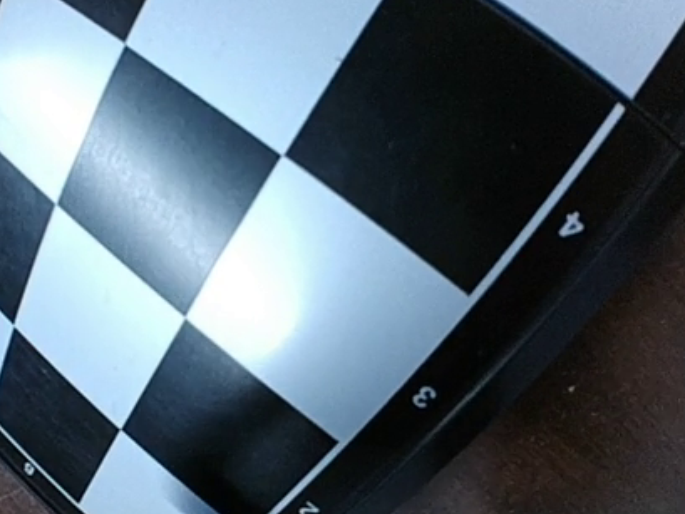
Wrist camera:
Give the depth of the spot at [491, 416] relative to the camera. 7.8 cm
From the camera, how far is the spot at [141, 307]? 9.0 cm
How far is it from the spot at [203, 136] over to the spot at [248, 233]? 1.6 cm
